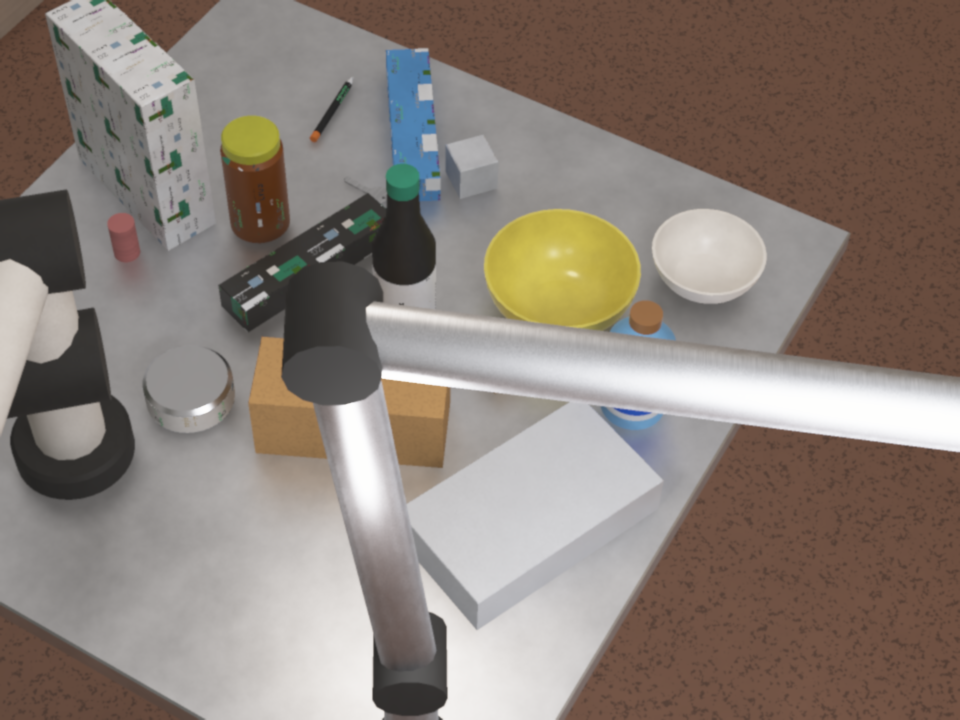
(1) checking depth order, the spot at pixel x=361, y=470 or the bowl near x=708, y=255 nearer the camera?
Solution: That would be the spot at pixel x=361, y=470.
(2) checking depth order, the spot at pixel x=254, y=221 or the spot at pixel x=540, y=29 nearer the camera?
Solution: That would be the spot at pixel x=254, y=221.
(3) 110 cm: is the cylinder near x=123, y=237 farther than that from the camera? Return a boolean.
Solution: true
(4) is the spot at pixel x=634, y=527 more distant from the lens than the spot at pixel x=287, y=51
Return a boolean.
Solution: false
